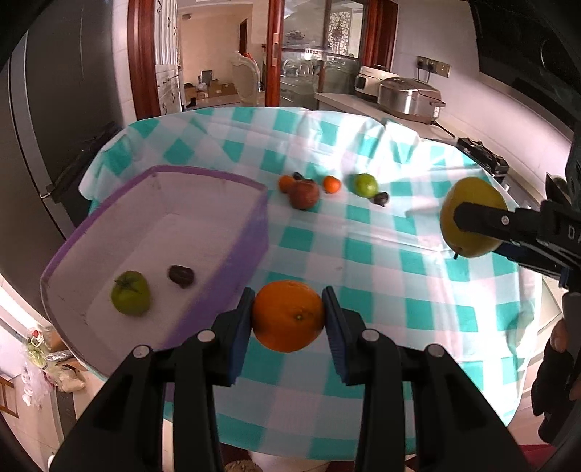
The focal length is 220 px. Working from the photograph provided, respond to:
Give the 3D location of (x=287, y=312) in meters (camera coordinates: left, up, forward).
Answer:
(0.001, -0.035, 0.104)

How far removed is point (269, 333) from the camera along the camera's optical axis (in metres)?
0.104

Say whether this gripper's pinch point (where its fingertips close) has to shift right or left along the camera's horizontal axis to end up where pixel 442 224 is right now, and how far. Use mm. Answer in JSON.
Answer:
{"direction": "right", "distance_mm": 112}

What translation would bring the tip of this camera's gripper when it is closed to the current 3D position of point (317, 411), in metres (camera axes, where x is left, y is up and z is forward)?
(-0.034, -0.171, 0.079)

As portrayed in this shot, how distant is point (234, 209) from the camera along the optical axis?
0.376m

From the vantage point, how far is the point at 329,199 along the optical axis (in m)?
0.506

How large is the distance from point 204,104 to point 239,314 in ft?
16.968

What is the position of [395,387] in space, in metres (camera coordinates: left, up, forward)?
(-0.033, -0.046, 0.052)

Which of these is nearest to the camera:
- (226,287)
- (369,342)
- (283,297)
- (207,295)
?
(369,342)

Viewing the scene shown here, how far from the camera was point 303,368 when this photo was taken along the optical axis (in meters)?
0.249

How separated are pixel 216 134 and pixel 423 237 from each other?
565 mm

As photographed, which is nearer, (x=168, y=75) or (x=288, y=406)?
(x=288, y=406)

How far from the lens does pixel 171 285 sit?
1.046 feet

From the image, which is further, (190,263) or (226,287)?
(190,263)

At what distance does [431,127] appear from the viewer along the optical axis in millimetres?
861

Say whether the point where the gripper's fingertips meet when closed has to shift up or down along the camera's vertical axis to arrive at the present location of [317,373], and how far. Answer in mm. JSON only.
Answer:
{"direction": "down", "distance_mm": 133}

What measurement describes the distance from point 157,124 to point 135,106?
832mm

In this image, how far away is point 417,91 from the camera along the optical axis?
72.9 cm

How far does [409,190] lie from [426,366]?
536 mm

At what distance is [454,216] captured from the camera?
0.118m

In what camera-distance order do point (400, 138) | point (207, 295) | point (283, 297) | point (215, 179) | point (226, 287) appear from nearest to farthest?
point (283, 297) < point (207, 295) < point (226, 287) < point (215, 179) < point (400, 138)

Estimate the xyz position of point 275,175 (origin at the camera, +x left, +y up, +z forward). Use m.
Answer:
(0.037, 0.160, 0.547)

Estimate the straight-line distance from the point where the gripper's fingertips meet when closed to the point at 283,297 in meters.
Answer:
0.022

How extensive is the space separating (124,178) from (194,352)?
0.412 meters

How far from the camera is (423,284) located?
34.8 cm

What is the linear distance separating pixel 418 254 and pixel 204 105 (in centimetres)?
487.9

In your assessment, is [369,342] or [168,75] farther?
[168,75]
